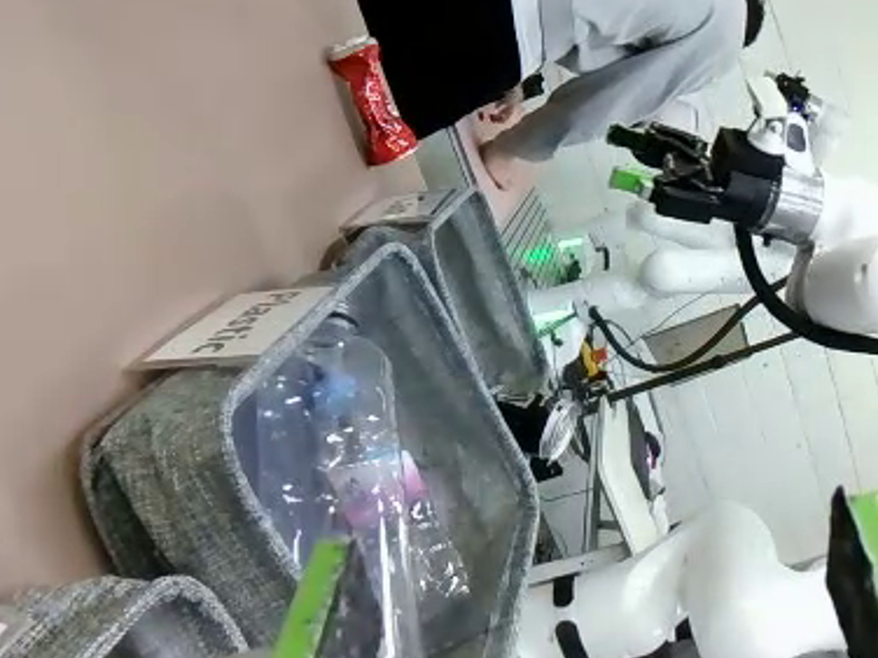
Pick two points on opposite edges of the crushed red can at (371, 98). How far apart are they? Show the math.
Real size ~ 12.3 cm
Edges: (349, 43), (396, 160)
Size in the image = sqrt((396 - 349)**2 + (160 - 43)**2) = 126 px
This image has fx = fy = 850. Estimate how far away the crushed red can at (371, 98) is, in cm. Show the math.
Depth = focal length * real size / size in the image = 850 * 12.3 / 126 = 83.0 cm
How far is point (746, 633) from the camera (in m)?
0.797
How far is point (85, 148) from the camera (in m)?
0.389
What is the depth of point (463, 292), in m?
0.899
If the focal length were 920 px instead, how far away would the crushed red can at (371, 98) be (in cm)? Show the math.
Depth = focal length * real size / size in the image = 920 * 12.3 / 126 = 89.8 cm
